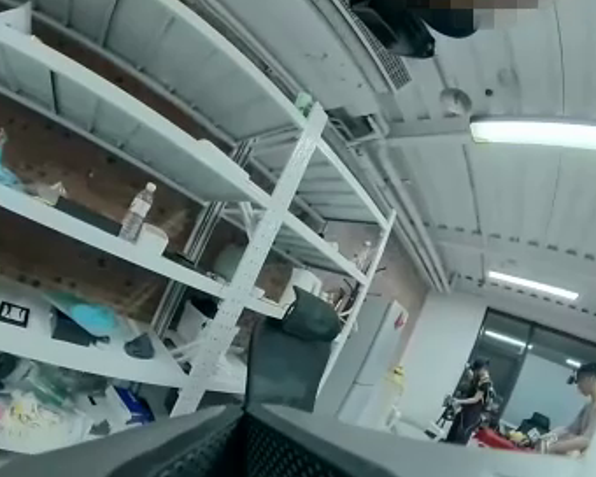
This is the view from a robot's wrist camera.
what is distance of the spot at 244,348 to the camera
178 cm.
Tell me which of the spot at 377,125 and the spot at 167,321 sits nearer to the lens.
The spot at 167,321.
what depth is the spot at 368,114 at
187 cm.
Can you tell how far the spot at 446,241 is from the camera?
323 cm.
